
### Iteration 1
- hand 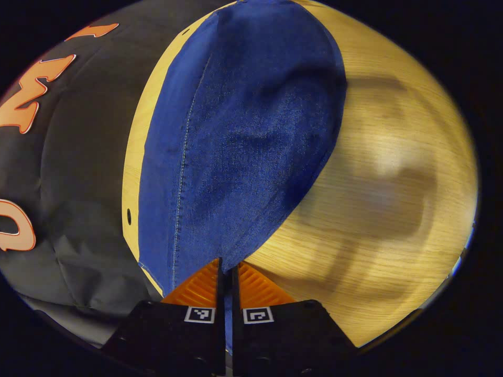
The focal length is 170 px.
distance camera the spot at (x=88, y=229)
0.362 metres


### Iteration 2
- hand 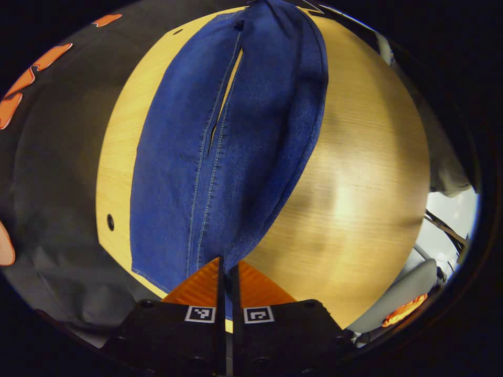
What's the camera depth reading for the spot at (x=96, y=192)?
0.373 metres

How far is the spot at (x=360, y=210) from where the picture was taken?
0.159 metres


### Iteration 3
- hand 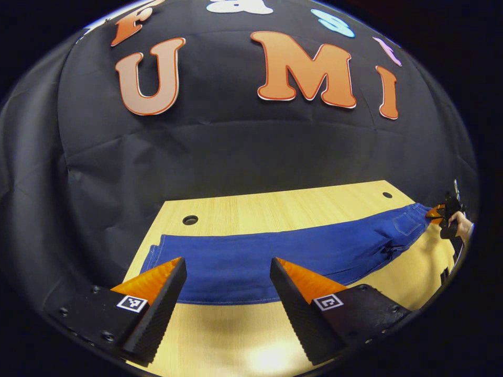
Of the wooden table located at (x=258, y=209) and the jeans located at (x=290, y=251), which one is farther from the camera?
The wooden table

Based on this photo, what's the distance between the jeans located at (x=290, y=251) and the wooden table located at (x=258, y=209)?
0.234 metres


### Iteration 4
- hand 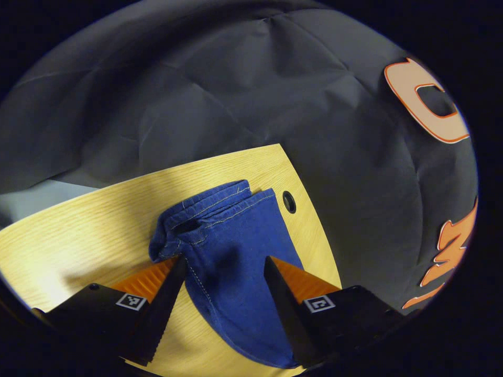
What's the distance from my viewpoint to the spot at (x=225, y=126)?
0.446 metres

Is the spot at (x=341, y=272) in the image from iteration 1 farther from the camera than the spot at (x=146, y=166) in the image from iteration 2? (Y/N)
N

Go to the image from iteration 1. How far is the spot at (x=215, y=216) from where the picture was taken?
0.160 metres

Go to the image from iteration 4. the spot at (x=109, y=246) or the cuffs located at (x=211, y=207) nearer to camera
The spot at (x=109, y=246)

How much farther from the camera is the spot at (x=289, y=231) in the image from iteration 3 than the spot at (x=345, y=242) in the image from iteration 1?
0.386 metres

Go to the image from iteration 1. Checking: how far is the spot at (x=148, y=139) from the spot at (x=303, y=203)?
0.325 metres

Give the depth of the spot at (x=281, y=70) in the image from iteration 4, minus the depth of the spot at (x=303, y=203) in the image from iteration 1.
0.214 metres

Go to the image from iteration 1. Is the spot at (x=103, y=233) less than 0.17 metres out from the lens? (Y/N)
N

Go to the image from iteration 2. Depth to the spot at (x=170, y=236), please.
0.240 metres

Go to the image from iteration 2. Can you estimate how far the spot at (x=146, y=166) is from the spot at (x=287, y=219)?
0.266 metres

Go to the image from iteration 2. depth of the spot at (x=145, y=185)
0.268 metres

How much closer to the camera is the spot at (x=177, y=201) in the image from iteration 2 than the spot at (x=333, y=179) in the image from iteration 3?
0.448 metres

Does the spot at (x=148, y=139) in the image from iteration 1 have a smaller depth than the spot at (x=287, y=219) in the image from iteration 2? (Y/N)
N

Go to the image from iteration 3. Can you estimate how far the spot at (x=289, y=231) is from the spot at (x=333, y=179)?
0.369 metres

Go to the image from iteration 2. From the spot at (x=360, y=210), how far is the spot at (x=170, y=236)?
0.274 metres

